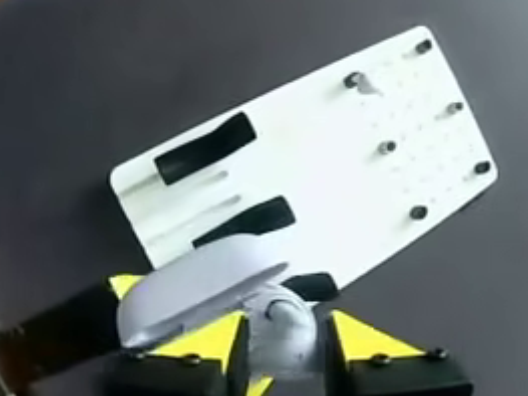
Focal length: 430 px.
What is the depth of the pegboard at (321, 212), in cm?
33.1
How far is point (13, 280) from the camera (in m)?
0.256
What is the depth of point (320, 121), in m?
0.326
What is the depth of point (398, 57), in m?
0.353
